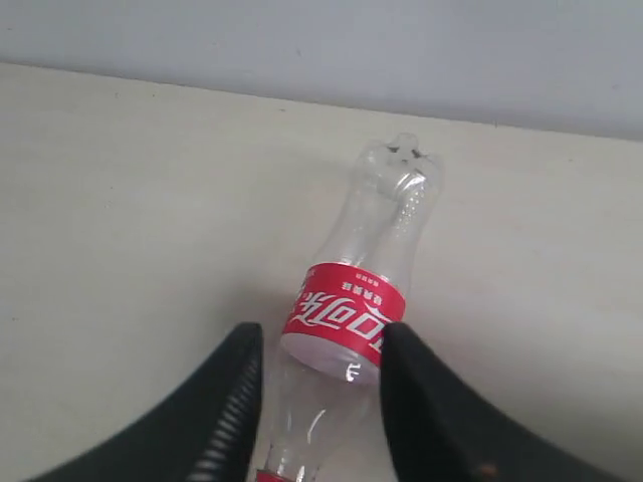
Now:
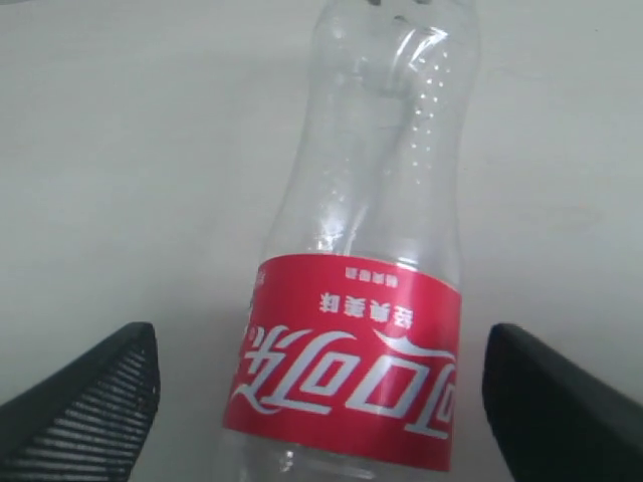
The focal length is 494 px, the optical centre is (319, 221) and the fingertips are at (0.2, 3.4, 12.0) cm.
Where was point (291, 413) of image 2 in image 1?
[322, 326]
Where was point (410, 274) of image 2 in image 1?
[384, 283]
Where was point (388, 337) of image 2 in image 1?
[369, 306]
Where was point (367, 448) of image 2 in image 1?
[352, 346]
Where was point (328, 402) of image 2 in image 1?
[339, 325]
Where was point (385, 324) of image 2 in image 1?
[369, 300]
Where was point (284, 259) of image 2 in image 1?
[326, 264]
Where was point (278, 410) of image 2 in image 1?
[316, 325]
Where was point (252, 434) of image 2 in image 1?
[302, 333]
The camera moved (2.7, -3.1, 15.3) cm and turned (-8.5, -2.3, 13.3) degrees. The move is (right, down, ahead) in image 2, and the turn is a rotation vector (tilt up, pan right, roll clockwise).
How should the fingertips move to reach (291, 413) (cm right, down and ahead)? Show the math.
Match in image 1: (322, 326)
Lens distortion: small
Corrected for the turn = (322, 326) rotated by (8.5, 2.3, -13.3) degrees = (357, 246)
Parallax in y = 246 - 413 = -167 px
Pixels from centre = 246 - 221 = 25 px
Depth = (focal length · move down - pixels from centre · move ahead) / parallax = (494 · (-3.1) - 25 · 15.3) / (-167) = (-1531.4 - 382.5) / (-167) = -1913.9 / (-167) = 11.5 cm
Right of the camera = (x - centre x) · depth / focal length = (291 - 319) · 11.5 / 494 = -0.7 cm
Down from the camera = (y - centre y) · depth / focal length = (413 - 221) · 11.5 / 494 = 4.5 cm
Offset = (right, down, depth) - fingertips = (-0.7, 4.5, 11.5) - (0.2, 3.4, 12.0) = (-0.9, 1.1, -0.5) cm
Between the fingers? yes
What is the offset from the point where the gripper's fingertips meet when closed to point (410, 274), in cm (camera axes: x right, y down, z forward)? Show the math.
Match in image 1: (384, 283)
Lens distortion: small
Corrected for the turn = (384, 283) rotated by (8.5, 2.3, -13.3) degrees = (408, 191)
Parallax in y = 191 - 274 = -83 px
Pixels from centre = 191 - 221 = -30 px
Depth = (focal length · move down - pixels from centre · move ahead) / parallax = (494 · (-3.1) - (-30) · 15.3) / (-83) = (-1531.4 - (-459)) / (-83) = -1072.4 / (-83) = 12.9 cm
Right of the camera = (x - centre x) · depth / focal length = (410 - 319) · 12.9 / 494 = 2.4 cm
Down from the camera = (y - centre y) · depth / focal length = (274 - 221) · 12.9 / 494 = 1.4 cm
Offset = (right, down, depth) - fingertips = (2.4, 1.4, 12.9) - (0.2, 3.4, 12.0) = (2.2, -2.0, 0.9) cm
Between the fingers? no
